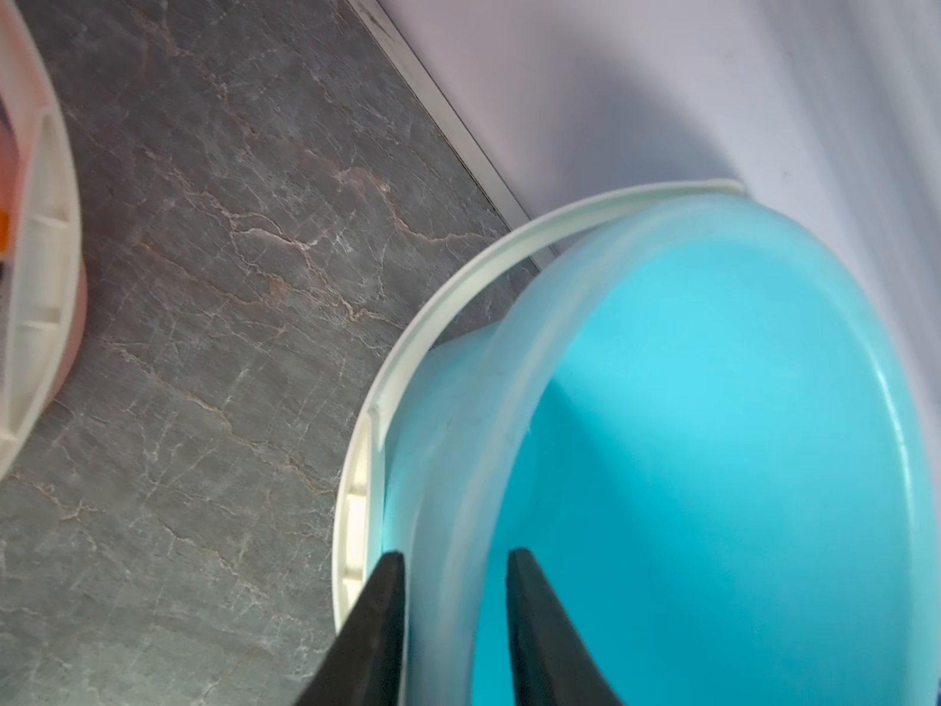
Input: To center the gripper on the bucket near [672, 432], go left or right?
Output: right
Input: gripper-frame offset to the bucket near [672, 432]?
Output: right 4.1 inches / down 1.1 inches / forward 3.3 inches
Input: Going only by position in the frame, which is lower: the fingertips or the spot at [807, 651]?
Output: the spot at [807, 651]
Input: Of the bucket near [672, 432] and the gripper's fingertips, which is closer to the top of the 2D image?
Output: the bucket near [672, 432]
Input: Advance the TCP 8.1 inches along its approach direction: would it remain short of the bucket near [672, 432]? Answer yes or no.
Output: no
